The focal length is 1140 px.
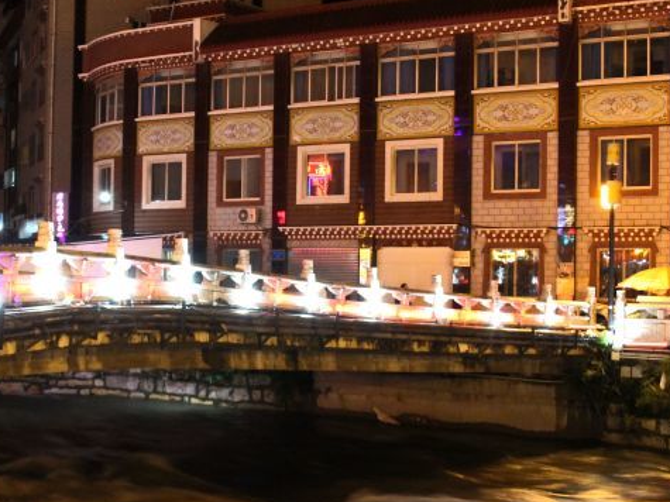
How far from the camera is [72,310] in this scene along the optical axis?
17.5 metres

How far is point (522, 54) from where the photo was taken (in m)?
36.1

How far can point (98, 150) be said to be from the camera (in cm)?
4372

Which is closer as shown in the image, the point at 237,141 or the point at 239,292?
the point at 239,292

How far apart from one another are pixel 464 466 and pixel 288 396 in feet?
25.0

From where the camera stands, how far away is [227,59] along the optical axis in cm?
4035

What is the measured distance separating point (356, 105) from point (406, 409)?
14.1 metres

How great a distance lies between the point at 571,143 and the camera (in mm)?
34889

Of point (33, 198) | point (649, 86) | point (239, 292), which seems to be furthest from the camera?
point (33, 198)

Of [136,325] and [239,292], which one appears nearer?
[136,325]

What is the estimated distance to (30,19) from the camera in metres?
50.6

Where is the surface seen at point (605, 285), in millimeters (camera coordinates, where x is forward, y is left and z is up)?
(34472, -8144, -1047)

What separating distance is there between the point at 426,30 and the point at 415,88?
6.19 ft

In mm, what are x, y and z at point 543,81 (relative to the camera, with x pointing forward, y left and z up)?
(35726, -6486, 5284)

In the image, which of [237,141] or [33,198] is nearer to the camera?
[237,141]

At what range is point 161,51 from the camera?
41309 mm

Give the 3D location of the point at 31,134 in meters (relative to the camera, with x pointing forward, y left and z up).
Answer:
(50.11, 13.47, 5.17)

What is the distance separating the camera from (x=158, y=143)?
41.6 meters

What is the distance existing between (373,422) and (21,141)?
103 ft

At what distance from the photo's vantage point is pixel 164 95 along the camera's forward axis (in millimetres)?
41617

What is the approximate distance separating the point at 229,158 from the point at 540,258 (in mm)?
11908

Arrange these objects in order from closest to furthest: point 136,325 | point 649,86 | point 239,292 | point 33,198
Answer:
point 136,325 < point 239,292 < point 649,86 < point 33,198

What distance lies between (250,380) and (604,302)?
33.0 ft
